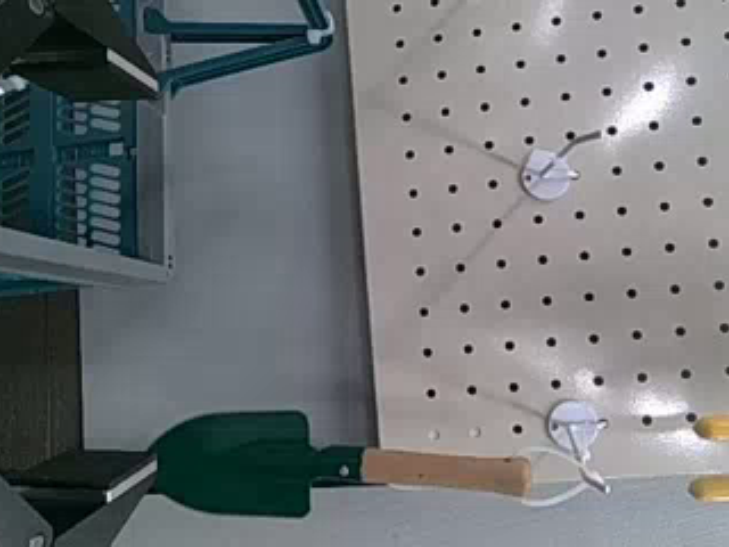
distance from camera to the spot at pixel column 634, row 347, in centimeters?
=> 32.5 cm
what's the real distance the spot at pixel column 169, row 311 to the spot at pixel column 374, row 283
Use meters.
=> 0.182 m
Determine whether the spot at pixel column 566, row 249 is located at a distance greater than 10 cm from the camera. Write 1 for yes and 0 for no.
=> 1
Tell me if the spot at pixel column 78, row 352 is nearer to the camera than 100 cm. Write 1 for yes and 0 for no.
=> 1
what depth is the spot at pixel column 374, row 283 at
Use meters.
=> 0.361 m
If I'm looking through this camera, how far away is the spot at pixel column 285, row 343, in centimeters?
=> 40.1 cm
